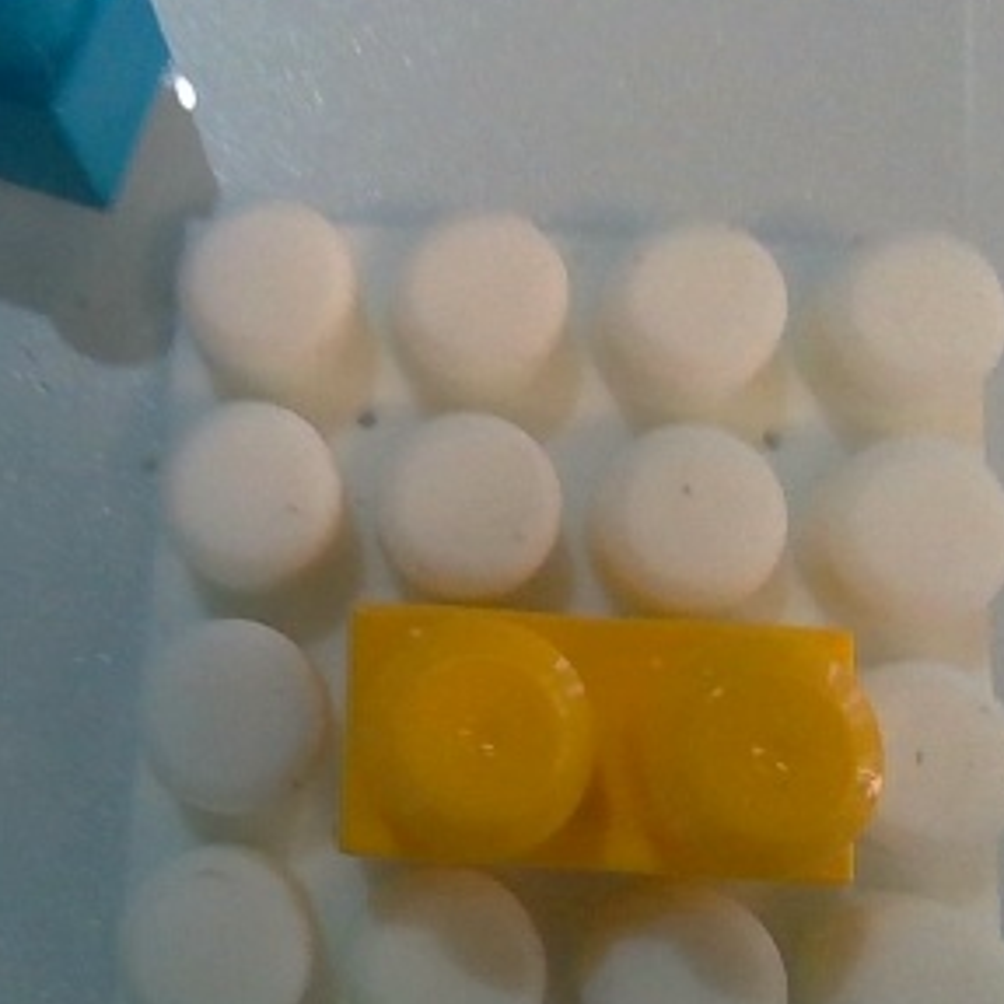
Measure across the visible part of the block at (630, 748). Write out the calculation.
Real size ~ 6.2 cm
Endpoints: (348, 729), (879, 765)
Apparent size = sqrt((879 - 348)**2 + (765 - 729)**2) = 532 px
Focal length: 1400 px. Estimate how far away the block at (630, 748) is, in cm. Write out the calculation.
Depth = focal length * real size / apparent size = 1400 * 6.2 / 532 = 16.3 cm
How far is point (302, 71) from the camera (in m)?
0.268
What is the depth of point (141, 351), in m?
0.262
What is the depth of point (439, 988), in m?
0.180
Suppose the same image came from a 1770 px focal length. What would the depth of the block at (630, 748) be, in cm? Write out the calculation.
Depth = focal length * real size / apparent size = 1770 * 6.2 / 532 = 20.6 cm
